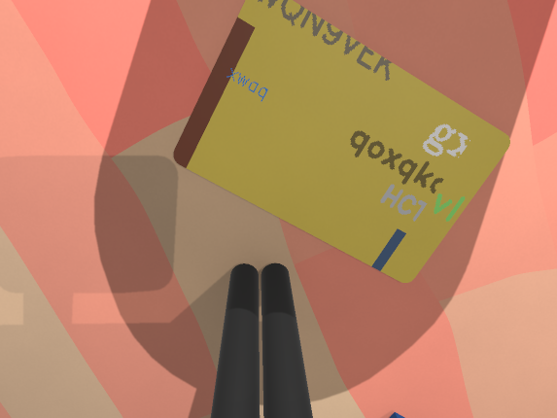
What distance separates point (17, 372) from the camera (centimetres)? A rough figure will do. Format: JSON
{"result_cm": 13}

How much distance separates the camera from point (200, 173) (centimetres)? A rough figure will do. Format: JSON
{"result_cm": 11}

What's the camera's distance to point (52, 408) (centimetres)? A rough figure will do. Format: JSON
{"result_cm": 13}

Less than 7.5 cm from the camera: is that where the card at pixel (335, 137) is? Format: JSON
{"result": false}

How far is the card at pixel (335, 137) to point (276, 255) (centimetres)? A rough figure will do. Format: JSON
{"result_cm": 4}

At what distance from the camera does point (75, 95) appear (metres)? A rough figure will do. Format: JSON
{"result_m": 0.10}

